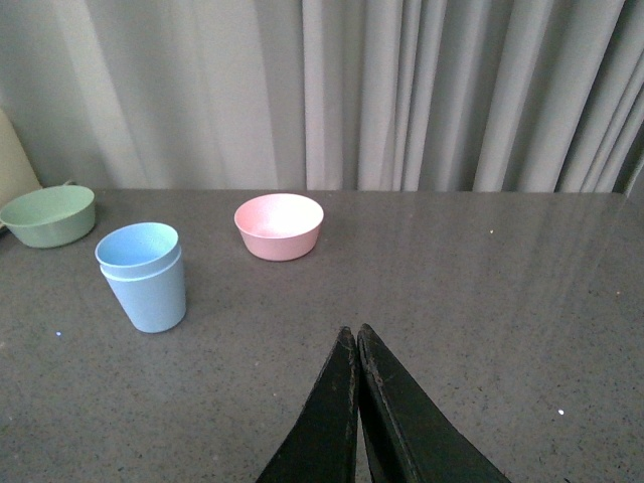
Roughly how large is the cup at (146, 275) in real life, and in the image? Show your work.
True size ≈ 11.5 cm
Edge pixels: (130, 226), (165, 330)
Size in the image = sqrt((165 - 130)^2 + (330 - 226)^2) = 110 px
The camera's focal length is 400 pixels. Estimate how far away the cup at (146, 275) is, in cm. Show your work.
Depth = focal length * true size / size in the image = 400 * 11.5 / 110 = 41.8 cm
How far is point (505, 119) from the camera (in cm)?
63.4
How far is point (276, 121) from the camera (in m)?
0.643
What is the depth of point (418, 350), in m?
0.402
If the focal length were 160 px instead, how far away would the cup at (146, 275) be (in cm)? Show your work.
Depth = focal length * true size / size in the image = 160 * 11.5 / 110 = 16.7 cm
